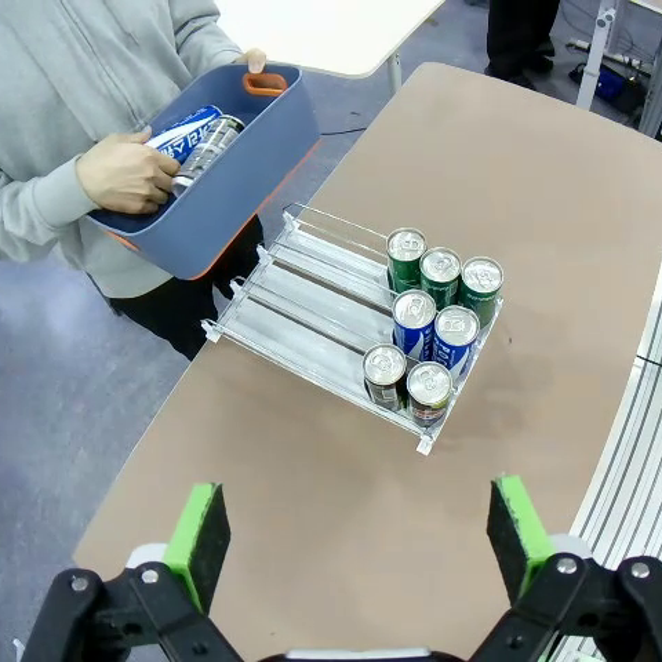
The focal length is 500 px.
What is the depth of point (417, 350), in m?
0.62
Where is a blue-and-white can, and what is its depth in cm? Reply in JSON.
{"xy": [457, 327], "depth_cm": 56.1}
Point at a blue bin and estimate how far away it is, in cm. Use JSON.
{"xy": [184, 237], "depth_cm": 51.1}
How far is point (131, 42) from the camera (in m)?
0.54
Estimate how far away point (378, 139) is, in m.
0.90
